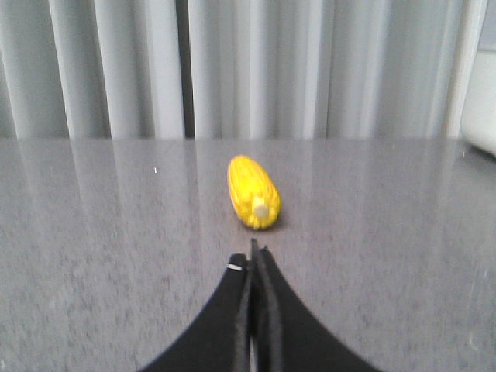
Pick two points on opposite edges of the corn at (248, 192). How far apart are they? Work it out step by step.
Actual span ≈ 4.9 cm
Endpoints: (231, 199), (273, 184)
Span in the image = sqrt((273 - 231)^2 + (199 - 184)^2) = 45 px
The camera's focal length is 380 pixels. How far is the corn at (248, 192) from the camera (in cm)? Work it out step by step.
Depth = focal length * actual span / span in the image = 380 * 4.9 / 45 = 41.4 cm
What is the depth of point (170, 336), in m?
0.26
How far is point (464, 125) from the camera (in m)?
0.67
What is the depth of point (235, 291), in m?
0.09
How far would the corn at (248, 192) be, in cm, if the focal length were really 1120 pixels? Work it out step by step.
Depth = focal length * actual span / span in the image = 1120 * 4.9 / 45 = 122.0 cm
